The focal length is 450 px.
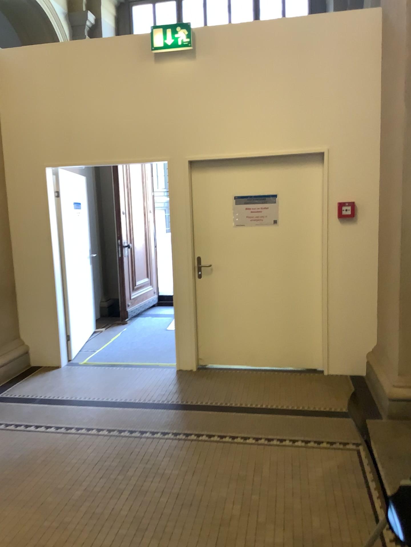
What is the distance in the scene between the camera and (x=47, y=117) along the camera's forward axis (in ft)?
14.2

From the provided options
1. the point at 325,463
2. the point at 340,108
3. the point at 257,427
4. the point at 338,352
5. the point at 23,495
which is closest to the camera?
the point at 23,495

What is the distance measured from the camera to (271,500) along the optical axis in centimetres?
240

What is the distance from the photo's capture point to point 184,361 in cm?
438

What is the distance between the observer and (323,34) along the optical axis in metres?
3.79

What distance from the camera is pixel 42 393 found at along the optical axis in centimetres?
390

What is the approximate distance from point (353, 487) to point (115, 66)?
383 cm

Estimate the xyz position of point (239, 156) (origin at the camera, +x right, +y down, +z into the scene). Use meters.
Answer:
(0.31, -0.99, 4.04)

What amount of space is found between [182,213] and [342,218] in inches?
56.4

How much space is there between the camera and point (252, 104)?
397 centimetres

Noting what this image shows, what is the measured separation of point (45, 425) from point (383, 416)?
2.46 metres

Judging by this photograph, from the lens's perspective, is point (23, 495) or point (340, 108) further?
point (340, 108)

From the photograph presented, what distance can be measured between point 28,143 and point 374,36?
128 inches

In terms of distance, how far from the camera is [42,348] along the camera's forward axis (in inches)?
182

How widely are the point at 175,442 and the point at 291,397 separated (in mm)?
1104

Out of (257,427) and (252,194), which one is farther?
(252,194)

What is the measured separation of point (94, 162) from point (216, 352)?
2.17 metres

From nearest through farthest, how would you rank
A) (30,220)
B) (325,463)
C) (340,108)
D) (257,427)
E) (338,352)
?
(325,463), (257,427), (340,108), (338,352), (30,220)

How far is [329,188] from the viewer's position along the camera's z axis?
394cm

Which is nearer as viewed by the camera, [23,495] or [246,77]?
[23,495]

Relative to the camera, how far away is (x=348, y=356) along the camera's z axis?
412 centimetres

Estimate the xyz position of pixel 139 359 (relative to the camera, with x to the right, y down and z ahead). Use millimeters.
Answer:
(-688, 963, 4773)

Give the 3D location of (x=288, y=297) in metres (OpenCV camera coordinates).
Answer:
(0.79, 0.28, 4.25)
